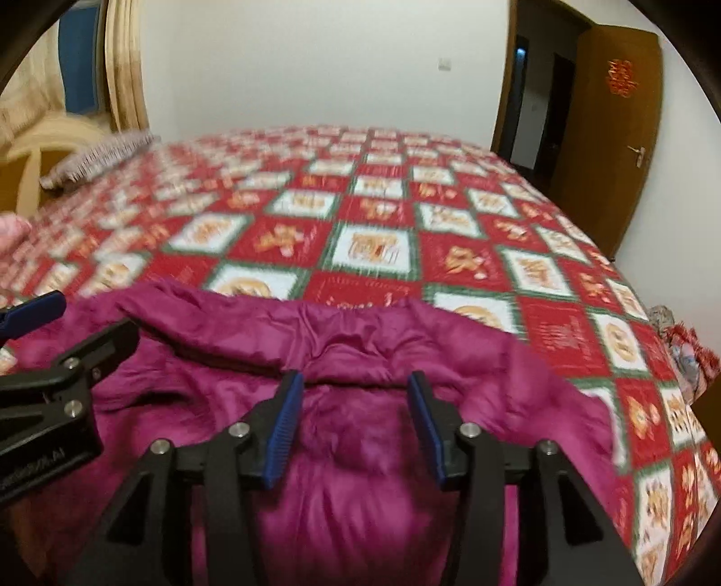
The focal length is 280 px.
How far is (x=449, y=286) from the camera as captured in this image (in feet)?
0.798

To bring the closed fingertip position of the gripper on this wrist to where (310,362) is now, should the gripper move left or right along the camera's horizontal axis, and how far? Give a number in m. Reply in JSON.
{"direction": "left", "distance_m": 0.026}

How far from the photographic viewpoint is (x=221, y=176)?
453mm

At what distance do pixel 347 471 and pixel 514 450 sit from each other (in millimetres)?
80

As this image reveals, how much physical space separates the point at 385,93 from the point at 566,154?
1631 mm

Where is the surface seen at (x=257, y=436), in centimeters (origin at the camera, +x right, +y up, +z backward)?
(-2.8, -3.8, -7.3)

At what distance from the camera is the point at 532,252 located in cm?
29.9

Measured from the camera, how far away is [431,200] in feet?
1.257

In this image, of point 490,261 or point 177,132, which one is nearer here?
point 490,261

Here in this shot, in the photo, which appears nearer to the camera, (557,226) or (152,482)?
(152,482)

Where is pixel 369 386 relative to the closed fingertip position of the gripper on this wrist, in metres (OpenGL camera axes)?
(0.008, -0.008, -0.023)

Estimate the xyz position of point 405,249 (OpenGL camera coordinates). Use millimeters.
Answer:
(54, 61, -281)

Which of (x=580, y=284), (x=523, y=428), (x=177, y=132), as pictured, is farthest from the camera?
(x=177, y=132)

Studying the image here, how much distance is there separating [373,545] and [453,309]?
0.185 metres

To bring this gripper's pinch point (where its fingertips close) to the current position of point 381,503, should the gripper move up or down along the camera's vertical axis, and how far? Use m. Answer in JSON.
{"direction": "down", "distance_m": 0.049}

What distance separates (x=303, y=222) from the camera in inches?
12.27

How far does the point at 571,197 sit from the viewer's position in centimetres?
162.7

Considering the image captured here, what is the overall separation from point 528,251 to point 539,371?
210mm

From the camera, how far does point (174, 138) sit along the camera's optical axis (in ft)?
4.821

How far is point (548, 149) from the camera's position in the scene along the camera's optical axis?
2.520 metres

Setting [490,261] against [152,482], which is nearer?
[152,482]

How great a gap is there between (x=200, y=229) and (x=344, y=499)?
12.73 inches

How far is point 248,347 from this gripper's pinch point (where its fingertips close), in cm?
6.9

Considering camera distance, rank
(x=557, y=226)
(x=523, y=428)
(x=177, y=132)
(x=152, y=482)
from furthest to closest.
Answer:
1. (x=177, y=132)
2. (x=557, y=226)
3. (x=523, y=428)
4. (x=152, y=482)

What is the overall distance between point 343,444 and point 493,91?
218.3cm

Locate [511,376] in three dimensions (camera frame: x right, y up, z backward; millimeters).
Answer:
(101, -44, -152)

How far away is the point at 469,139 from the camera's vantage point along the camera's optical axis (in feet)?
5.178
